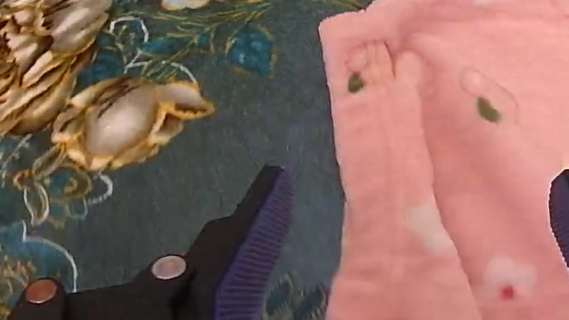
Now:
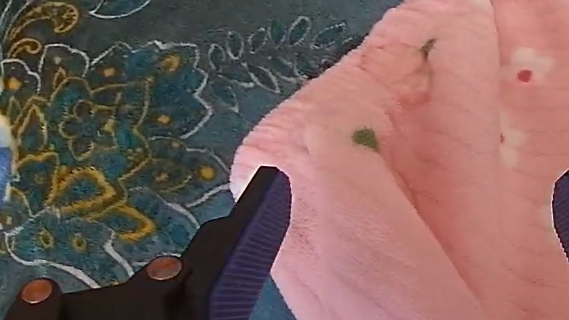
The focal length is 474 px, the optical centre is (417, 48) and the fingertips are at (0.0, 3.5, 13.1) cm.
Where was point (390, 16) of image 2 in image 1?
[341, 290]
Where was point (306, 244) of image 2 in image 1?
out of view
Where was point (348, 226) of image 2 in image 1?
out of view
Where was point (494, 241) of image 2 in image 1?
out of view
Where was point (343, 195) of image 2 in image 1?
out of view
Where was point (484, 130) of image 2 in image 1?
out of view
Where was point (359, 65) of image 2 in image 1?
out of view
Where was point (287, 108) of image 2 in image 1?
out of view
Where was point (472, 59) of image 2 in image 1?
out of view
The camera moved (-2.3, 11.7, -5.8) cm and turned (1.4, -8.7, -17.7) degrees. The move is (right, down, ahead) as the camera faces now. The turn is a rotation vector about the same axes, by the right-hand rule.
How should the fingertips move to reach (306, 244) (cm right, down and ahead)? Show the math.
In image 1: out of view, so can't triangulate
Depth ~ 14.2 cm
Right of the camera ~ -3.6 cm
Down from the camera ~ 6.4 cm
Offset = (right, down, depth) - fingertips = (-3.6, 6.4, 14.2) - (0.0, 3.5, 13.1) = (-3.6, 2.9, 1.1) cm
Would the fingertips close on that exact spot? no
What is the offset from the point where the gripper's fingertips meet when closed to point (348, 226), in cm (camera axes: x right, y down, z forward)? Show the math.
In image 1: out of view, so can't triangulate
Depth ~ 14.3 cm
Right of the camera ~ -2.2 cm
Down from the camera ~ 5.7 cm
Offset = (right, down, depth) - fingertips = (-2.2, 5.7, 14.3) - (0.0, 3.5, 13.1) = (-2.2, 2.2, 1.2) cm
Would the fingertips close on that exact spot? no
